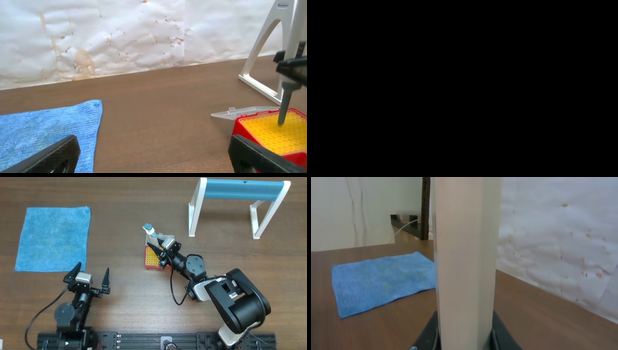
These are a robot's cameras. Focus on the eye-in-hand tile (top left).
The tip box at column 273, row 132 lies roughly 25.3 cm from the fingertips.
